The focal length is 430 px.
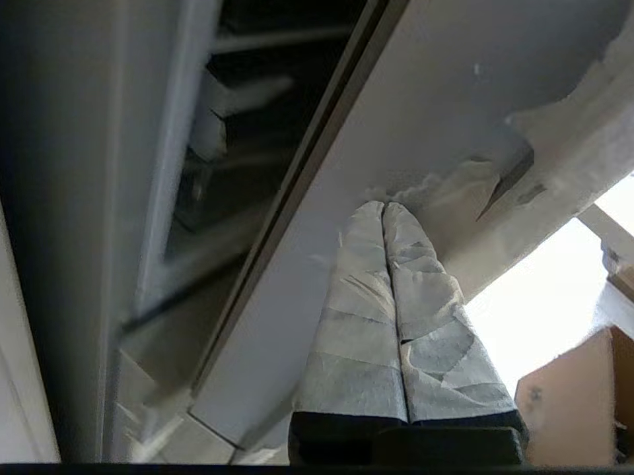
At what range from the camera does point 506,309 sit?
151.0 centimetres

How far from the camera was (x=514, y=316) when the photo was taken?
4.945 feet

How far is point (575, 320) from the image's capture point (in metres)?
1.590

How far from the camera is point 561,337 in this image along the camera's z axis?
4.977 ft

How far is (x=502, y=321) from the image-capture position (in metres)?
1.473
